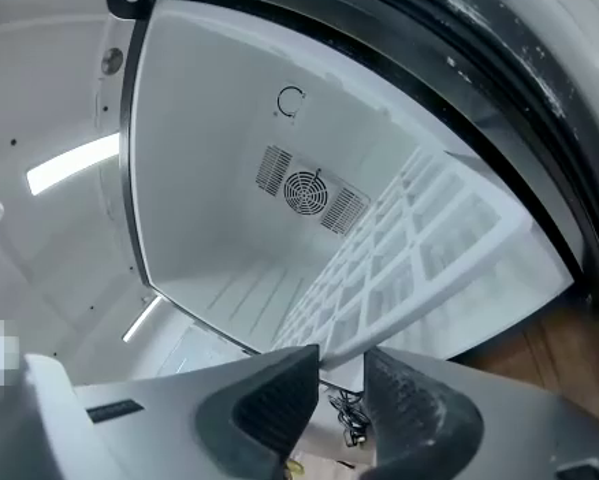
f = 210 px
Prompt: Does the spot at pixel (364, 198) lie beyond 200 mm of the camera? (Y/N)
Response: Y.

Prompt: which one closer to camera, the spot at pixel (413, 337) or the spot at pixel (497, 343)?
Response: spot at pixel (497, 343)

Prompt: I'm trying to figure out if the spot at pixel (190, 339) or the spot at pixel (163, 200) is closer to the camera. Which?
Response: spot at pixel (163, 200)

